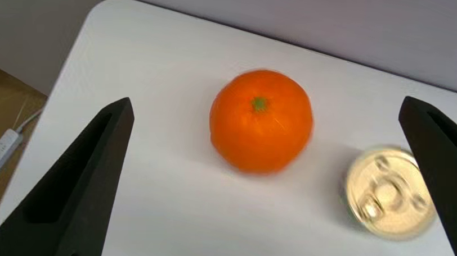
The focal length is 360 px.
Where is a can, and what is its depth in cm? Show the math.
Position in the image: (390, 193)
Edge pixels: (368, 150), (404, 238)
Span in the image = √((404 − 368)² + (238 − 150)²) = 95 px
Real span ≈ 6.6 cm
Depth = focal length × real span / span in the image = 360 × 6.6 / 95 = 25.0 cm
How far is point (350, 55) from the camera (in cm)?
32.0
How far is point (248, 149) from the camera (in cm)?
24.0
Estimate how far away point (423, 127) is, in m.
0.111
